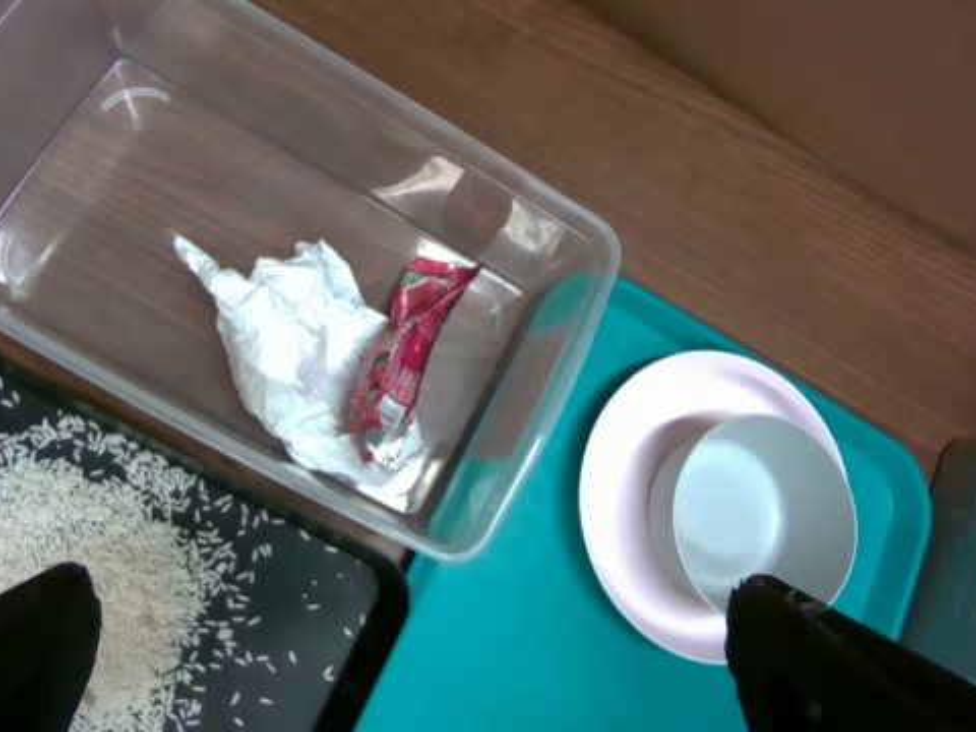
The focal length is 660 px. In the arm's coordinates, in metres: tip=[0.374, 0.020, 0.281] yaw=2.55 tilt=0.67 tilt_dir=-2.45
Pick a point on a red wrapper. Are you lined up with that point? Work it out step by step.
Red wrapper: pixel (436, 281)
Where the gripper would land if lowered vertically: (302, 519)
Offset right in the image ≈ 0.072 m
Offset up in the image ≈ 0.139 m
Image right, in the arm's axes = (cos(yaw), sin(yaw)) = (cos(2.55), sin(2.55)) = (-0.830, 0.558)
Image up, in the arm's axes = (-sin(yaw), cos(yaw)) = (-0.558, -0.830)
Move = offset right × image right + offset up × image up = 0.072 × (-0.830, 0.558) + 0.139 × (-0.558, -0.830) = (-0.137, -0.075) m
Target = tip + move = (0.374, 0.020) + (-0.137, -0.075) = (0.237, -0.055) m
Distance to move = √((-0.137)² + (-0.075)²) = 0.156 m
Lined up (within 0.02 m)? 0.156 ≥ 0.02, so no
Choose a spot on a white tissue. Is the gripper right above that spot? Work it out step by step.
White tissue: pixel (299, 326)
Where the gripper would land if lowered vertically: (302, 519)
Offset right in the image ≈ -0.007 m
Offset up in the image ≈ 0.100 m
Image right, in the arm's axes = (cos(yaw), sin(yaw)) = (cos(2.55), sin(2.55)) = (-0.830, 0.558)
Image up, in the arm's axes = (-sin(yaw), cos(yaw)) = (-0.558, -0.830)
Move = offset right × image right + offset up × image up = -0.007 × (-0.830, 0.558) + 0.100 × (-0.558, -0.830) = (-0.050, -0.087) m
Target = tip + move = (0.374, 0.020) + (-0.050, -0.087) = (0.324, -0.067) m
Distance to move = √((-0.050)² + (-0.087)²) = 0.100 m
Lined up (within 0.02 m)? 0.100 ≥ 0.02, so no
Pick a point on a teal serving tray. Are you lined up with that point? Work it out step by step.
Teal serving tray: pixel (521, 657)
Where the gripper would land if lowered vertically: (302, 519)
Offset right in the image ≈ 0.129 m
Offset up in the image ≈ -0.079 m
Image right, in the arm's axes = (cos(yaw), sin(yaw)) = (cos(2.55), sin(2.55)) = (-0.830, 0.558)
Image up, in the arm's axes = (-sin(yaw), cos(yaw)) = (-0.558, -0.830)
Move = offset right × image right + offset up × image up = 0.129 × (-0.830, 0.558) + (-0.079) × (-0.558, -0.830) = (-0.063, 0.138) m
Target = tip + move = (0.374, 0.020) + (-0.063, 0.138) = (0.311, 0.158) m
Distance to move = √((-0.063)² + 0.138²) = 0.152 m
Lined up (within 0.02 m)? 0.152 ≥ 0.02, so no
